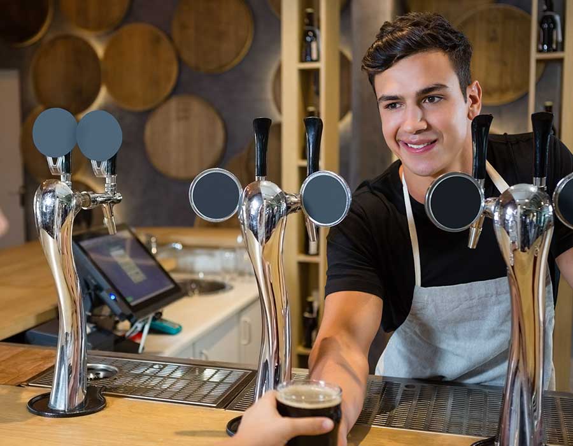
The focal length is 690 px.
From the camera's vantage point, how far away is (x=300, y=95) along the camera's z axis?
3840 millimetres

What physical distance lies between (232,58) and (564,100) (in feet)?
9.07

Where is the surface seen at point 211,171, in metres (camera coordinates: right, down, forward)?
(-0.13, -0.09, 1.24)

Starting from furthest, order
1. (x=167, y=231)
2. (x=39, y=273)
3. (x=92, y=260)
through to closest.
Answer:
(x=167, y=231)
(x=39, y=273)
(x=92, y=260)

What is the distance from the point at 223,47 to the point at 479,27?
78.6 inches

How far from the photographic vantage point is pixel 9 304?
2.23 meters

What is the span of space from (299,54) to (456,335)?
7.97ft

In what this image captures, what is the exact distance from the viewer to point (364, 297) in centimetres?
155

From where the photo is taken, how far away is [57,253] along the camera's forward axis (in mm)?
1343

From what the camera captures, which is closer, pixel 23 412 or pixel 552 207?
pixel 552 207

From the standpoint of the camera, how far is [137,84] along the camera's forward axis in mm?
5641

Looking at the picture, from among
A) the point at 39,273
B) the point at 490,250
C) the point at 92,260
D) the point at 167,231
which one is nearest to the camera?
the point at 490,250

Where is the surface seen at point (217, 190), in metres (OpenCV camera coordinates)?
(-0.12, -0.06, 1.23)

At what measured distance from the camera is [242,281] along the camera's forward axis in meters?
3.81

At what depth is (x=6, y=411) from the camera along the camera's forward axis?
1.36 metres

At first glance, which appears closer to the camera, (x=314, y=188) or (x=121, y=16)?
(x=314, y=188)

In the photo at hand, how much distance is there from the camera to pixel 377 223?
67.7 inches

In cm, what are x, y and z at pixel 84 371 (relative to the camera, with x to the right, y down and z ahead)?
(-40, 29, 138)

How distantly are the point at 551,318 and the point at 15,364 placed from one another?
4.38 feet

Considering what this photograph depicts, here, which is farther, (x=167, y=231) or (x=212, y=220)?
(x=167, y=231)

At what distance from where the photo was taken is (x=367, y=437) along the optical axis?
4.05ft

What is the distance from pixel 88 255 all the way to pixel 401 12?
229cm

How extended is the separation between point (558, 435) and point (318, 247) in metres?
2.68
